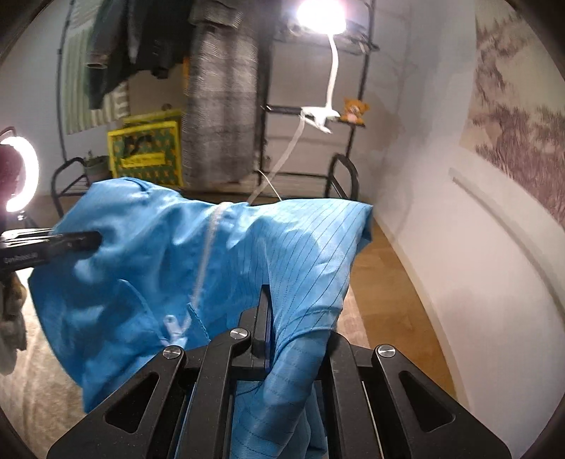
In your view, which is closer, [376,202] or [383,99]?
[383,99]

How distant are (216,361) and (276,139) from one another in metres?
1.222

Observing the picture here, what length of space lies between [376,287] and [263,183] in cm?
63.1

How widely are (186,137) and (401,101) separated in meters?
1.094

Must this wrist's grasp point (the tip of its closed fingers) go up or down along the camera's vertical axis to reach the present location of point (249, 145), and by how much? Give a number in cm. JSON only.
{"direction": "up", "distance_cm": 33.1}

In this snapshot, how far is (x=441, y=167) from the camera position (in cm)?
65.9

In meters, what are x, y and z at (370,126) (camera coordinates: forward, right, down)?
(1.079, 0.540, -0.628)

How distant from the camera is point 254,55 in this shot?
0.491 m

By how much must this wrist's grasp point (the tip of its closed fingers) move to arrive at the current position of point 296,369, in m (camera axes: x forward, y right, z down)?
(-0.068, 0.005, 0.008)

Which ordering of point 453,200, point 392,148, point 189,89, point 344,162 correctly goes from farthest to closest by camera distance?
point 392,148
point 344,162
point 453,200
point 189,89

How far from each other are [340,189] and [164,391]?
92.5 cm

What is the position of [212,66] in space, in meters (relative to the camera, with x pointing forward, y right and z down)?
(0.430, -0.176, -0.444)

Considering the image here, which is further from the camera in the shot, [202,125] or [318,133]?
[318,133]

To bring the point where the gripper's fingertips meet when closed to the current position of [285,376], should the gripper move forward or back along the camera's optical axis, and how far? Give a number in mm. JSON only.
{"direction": "back", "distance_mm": 70}

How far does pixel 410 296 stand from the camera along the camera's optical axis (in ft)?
2.521

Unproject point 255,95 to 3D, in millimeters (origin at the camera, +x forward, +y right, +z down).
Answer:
(587, -72, -441)

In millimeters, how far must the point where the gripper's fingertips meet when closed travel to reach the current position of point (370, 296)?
757

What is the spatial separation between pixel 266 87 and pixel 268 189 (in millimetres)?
418

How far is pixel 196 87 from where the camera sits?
450mm

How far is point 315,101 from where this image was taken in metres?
0.975

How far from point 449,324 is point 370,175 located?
99.9 centimetres

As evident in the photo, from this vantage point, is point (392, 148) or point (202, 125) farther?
point (392, 148)

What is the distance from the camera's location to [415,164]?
33.17 inches

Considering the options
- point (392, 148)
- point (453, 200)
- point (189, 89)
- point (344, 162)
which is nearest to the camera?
point (189, 89)

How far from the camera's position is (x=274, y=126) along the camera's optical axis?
3.572 feet

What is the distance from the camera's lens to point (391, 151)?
1.053 m

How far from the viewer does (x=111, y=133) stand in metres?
0.594
